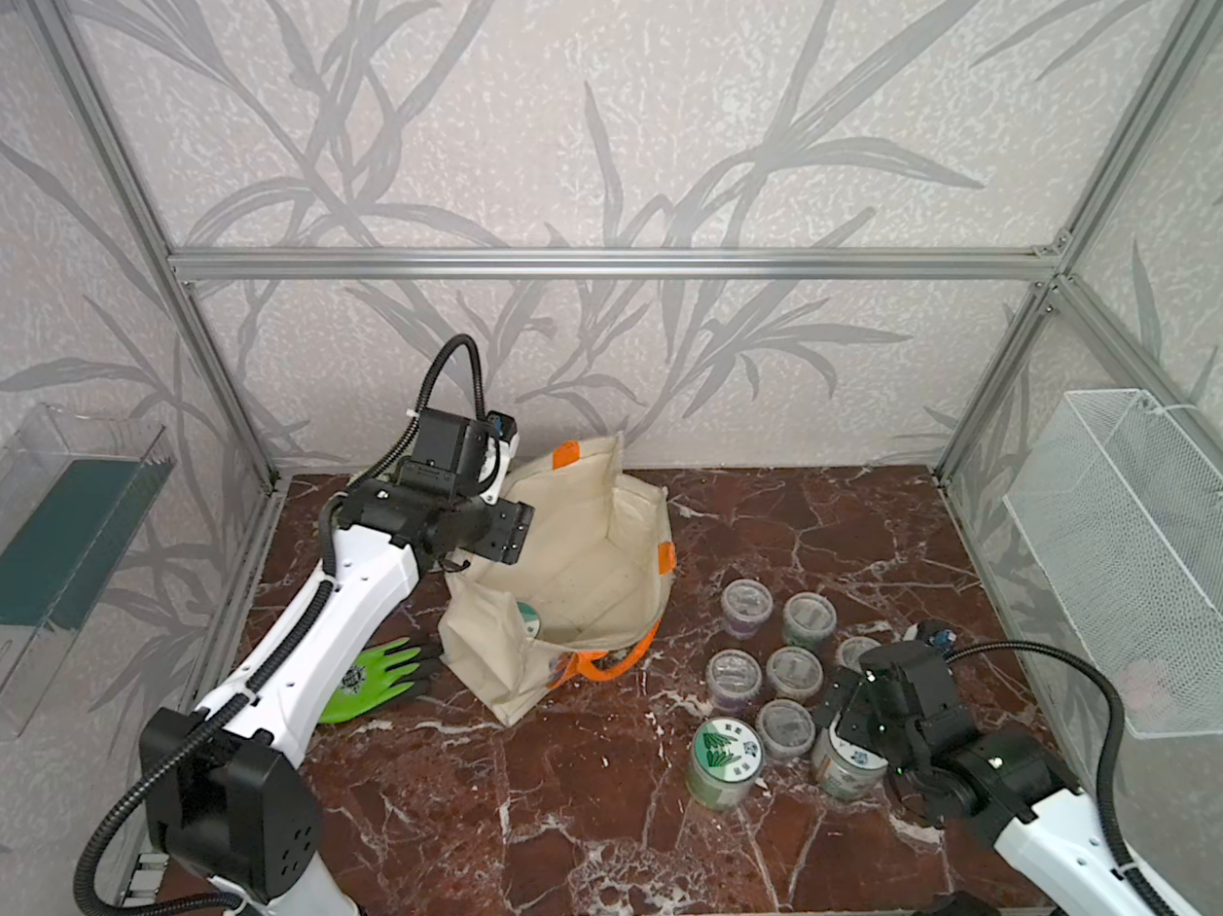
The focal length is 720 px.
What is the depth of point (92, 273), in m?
0.849
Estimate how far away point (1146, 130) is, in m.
0.823
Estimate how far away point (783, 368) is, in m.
1.125
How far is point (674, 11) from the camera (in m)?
0.765
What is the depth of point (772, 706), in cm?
89.3
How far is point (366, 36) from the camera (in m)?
0.779
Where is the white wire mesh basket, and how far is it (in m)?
(1211, 639), 0.621 m
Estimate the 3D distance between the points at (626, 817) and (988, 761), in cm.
44.4
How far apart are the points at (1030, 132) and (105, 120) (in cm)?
108.3
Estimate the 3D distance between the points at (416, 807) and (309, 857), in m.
0.387
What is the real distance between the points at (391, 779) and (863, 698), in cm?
56.5
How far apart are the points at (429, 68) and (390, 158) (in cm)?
11.4
